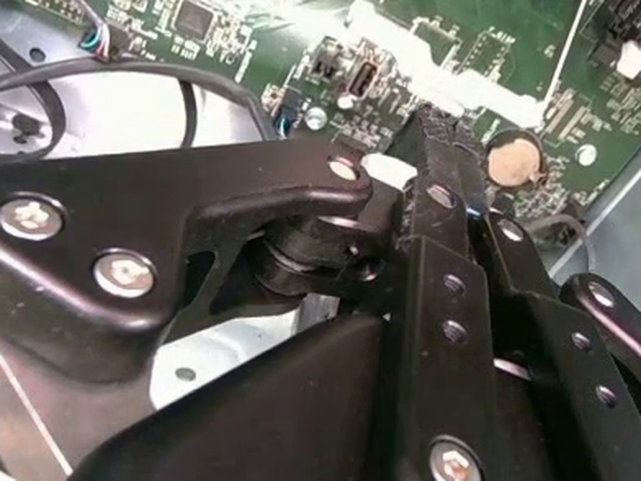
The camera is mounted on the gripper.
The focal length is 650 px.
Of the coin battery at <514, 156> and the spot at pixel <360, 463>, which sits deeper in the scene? the coin battery at <514, 156>
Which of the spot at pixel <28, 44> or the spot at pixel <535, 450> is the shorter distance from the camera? the spot at pixel <535, 450>
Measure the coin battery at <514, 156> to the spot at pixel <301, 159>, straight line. 13.9 centimetres
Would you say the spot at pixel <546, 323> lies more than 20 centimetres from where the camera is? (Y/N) N
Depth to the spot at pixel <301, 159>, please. 11.3 centimetres
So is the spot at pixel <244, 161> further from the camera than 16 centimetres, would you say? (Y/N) N
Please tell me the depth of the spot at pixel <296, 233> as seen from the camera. 11.2 centimetres
